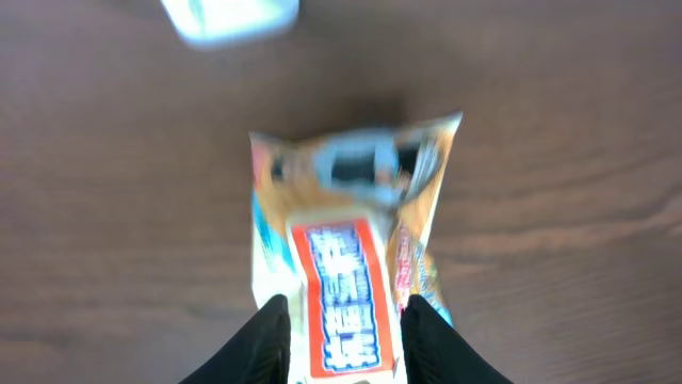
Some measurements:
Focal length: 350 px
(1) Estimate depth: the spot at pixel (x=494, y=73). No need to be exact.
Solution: Roughly 268 millimeters from the viewpoint.
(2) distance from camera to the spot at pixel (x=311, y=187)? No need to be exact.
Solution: The spot at pixel (x=311, y=187) sits about 183 millimeters away.
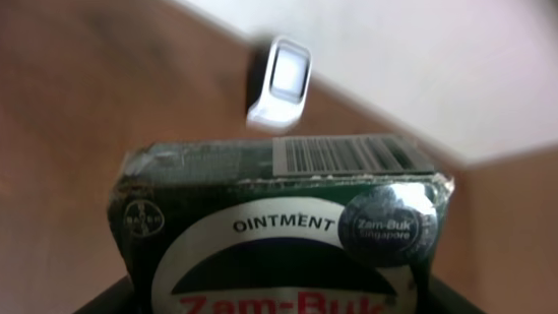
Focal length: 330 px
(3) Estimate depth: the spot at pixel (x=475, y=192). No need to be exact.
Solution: Roughly 1007 millimeters from the viewpoint.
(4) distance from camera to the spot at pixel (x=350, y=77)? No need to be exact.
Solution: The spot at pixel (x=350, y=77) sits about 687 millimeters away.
